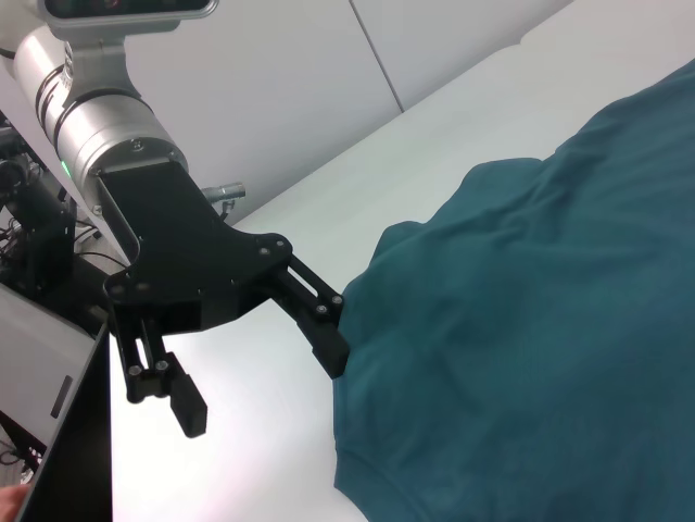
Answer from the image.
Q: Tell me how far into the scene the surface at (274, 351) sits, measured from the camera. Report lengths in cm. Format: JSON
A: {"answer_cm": 53.5}
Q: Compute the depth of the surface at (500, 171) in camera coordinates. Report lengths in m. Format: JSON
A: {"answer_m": 0.579}
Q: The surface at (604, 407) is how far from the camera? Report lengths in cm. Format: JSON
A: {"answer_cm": 34.1}
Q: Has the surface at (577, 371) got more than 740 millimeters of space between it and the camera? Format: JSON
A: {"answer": false}
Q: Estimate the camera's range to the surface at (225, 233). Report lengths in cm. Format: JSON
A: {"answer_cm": 30.5}
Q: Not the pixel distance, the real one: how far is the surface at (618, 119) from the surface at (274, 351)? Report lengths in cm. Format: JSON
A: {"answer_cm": 34.3}
